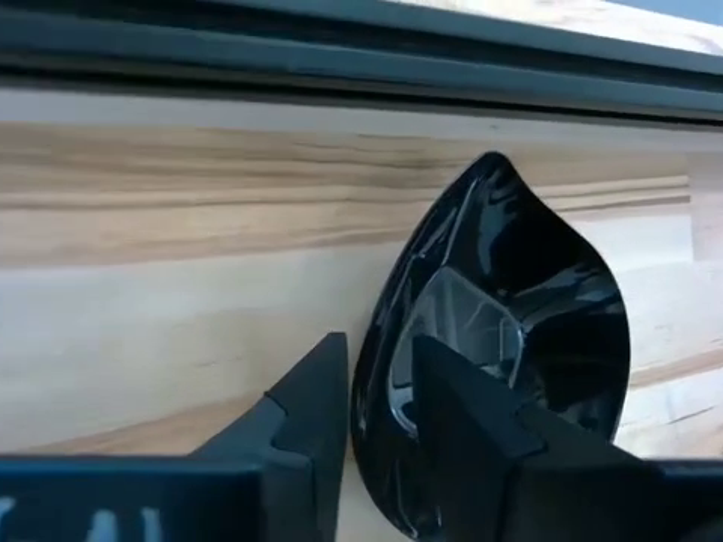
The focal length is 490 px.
**How far does the spot at (436,488) lie from the point of view of this shot, in centimetres? Roughly is fine. Digits only.**
9

**How far does the dark rail at (341,68) lie from the point of view of this shot, in centimetres? Roughly is fine. Digits only.**
11

**How far does the glossy black leaf-shaped mini plate at (506,325) lie from the point of view of this shot, in centimetres? Roughly is fine. Digits only.**
14

**How far does the spot at (169,402) lie from the point of view of this shot, in centimetres? Roughly is fine. Digits only.**
11

**How far does the spot at (630,24) lie from the point of view of this shot, in centimetres? Roughly is fine. Digits only.**
16

**How far does the spot at (434,170) lie from the point of view of this shot, in centimetres? Roughly is fine. Digits only.**
14

